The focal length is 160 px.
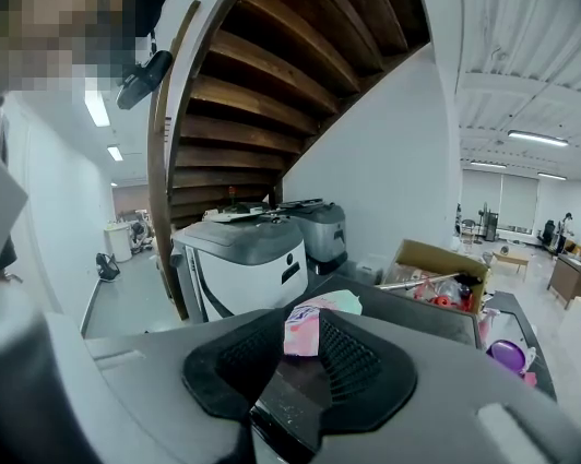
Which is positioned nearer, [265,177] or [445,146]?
[445,146]

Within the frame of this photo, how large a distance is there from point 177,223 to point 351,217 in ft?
6.21

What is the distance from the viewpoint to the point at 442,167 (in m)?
0.90

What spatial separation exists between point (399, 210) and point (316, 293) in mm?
1083

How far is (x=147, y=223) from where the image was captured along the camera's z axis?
342.8cm

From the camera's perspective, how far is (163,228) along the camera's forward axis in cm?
125.3

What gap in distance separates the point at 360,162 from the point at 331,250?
0.81 metres

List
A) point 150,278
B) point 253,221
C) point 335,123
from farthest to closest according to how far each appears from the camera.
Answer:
point 150,278
point 335,123
point 253,221

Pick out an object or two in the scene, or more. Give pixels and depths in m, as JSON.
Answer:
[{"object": "bag", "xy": [305, 329], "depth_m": 0.307}, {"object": "cardboard box", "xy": [441, 268], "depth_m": 0.735}]

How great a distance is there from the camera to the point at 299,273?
2.676 feet

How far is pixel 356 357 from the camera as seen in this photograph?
0.07 meters

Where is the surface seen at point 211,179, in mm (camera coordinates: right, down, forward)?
(-760, -498, 1460)

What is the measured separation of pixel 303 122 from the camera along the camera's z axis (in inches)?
49.95

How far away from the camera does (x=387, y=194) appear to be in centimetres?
122.7

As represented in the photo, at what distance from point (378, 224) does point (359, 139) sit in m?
0.77

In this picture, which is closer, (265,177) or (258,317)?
(258,317)

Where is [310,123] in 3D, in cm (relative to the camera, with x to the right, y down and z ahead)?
(17.6, -99.1, 133.6)

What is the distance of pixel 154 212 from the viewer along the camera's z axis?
118.3 cm
